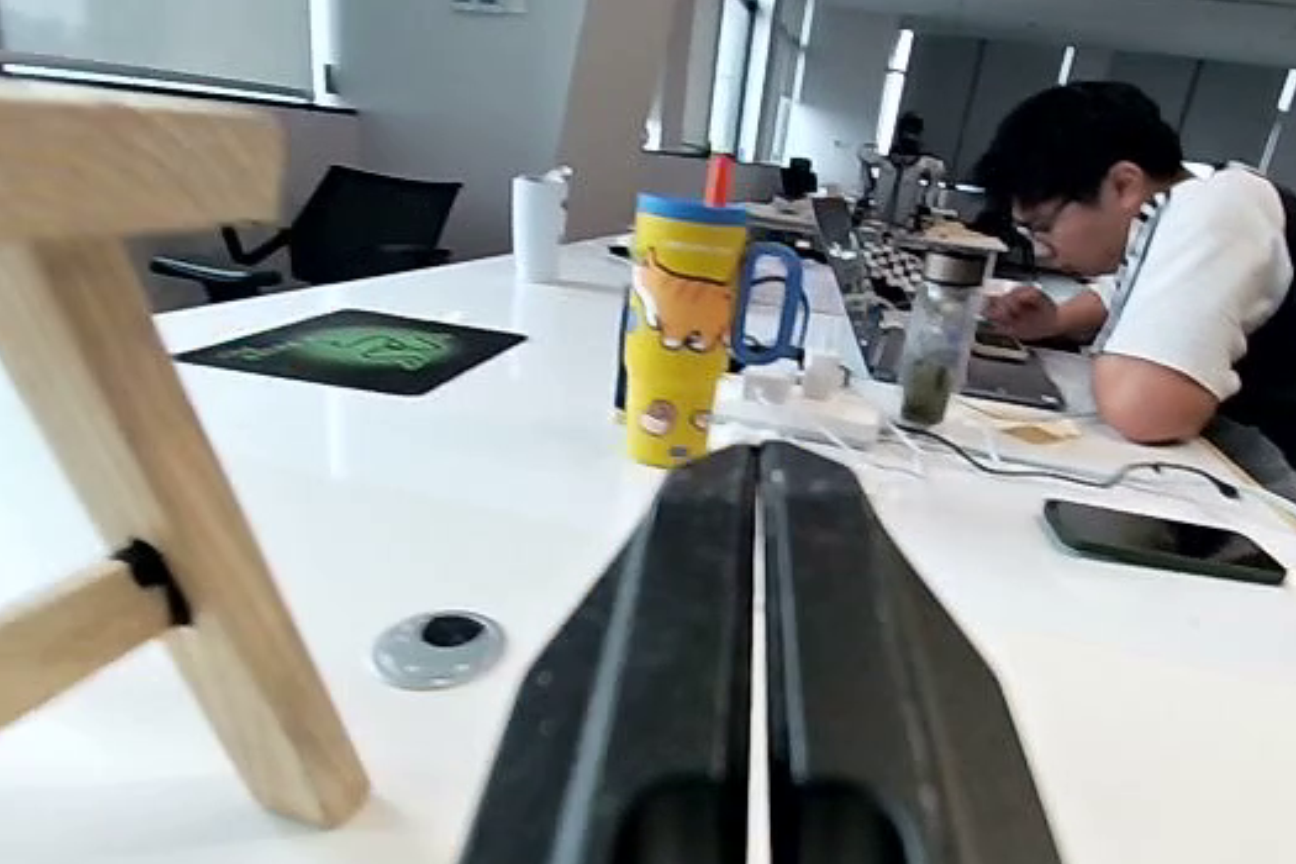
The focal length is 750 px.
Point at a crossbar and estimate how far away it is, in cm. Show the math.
Location: (35, 655)
Endpoints: (7, 606), (61, 695)
Span in the image = √((61 - 7)² + (695 - 606)²) = 104 px
True span ≈ 2.5 cm
Distance from the camera = focal length × true span / span in the image = 750 × 2.5 / 104 = 18.0 cm
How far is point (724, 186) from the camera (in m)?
0.54
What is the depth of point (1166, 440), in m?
0.82
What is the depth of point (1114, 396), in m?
0.83
